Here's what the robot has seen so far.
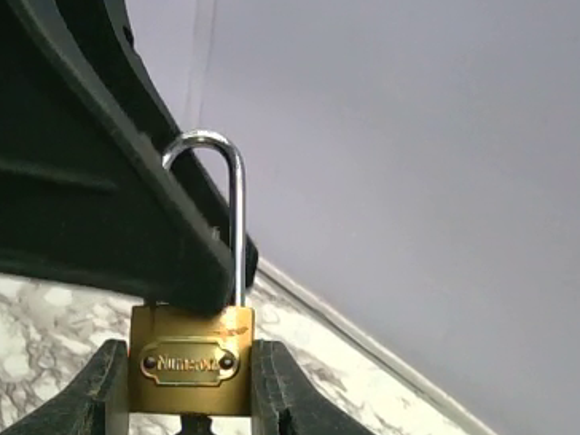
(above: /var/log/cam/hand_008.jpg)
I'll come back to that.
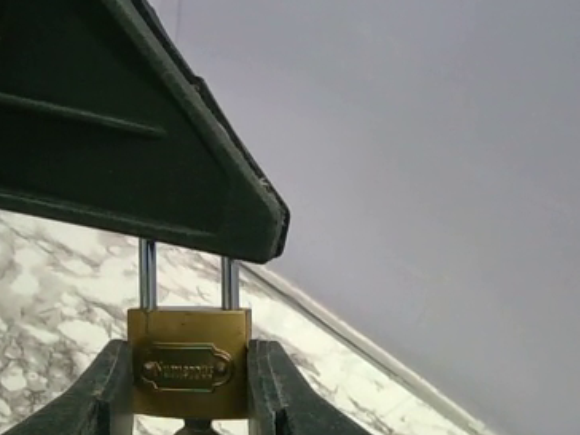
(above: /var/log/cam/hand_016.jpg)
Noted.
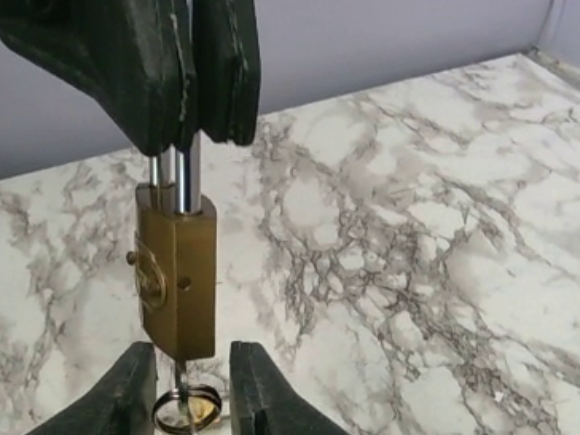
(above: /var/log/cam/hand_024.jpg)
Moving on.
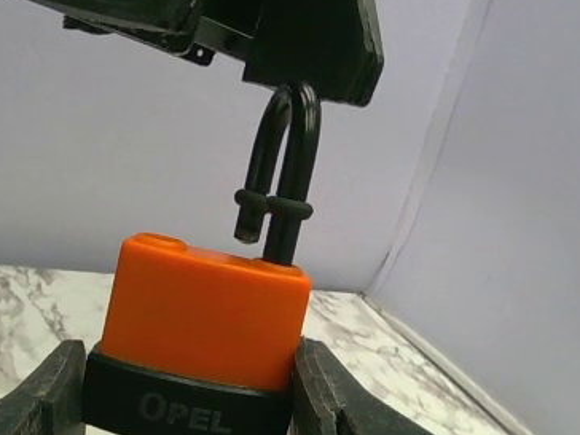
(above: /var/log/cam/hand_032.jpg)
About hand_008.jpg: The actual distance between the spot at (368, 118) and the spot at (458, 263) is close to 191 millimetres.
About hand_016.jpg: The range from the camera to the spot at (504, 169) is 626 millimetres.
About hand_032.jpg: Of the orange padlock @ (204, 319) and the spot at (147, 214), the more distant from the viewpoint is the spot at (147, 214).
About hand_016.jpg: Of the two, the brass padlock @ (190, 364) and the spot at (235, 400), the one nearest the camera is the spot at (235, 400).
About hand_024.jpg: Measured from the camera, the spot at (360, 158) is 685 millimetres away.
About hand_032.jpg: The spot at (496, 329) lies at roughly 812 millimetres from the camera.
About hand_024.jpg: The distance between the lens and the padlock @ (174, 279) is 104 millimetres.
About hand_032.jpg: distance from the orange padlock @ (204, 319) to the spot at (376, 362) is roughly 692 millimetres
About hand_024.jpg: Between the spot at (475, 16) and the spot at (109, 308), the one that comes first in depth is the spot at (109, 308).
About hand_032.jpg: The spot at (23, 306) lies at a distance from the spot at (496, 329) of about 572 millimetres.
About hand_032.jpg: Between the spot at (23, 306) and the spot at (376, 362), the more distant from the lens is the spot at (376, 362).
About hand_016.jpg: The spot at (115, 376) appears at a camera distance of 115 millimetres.
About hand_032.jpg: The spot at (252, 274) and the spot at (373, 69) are 64 millimetres apart.
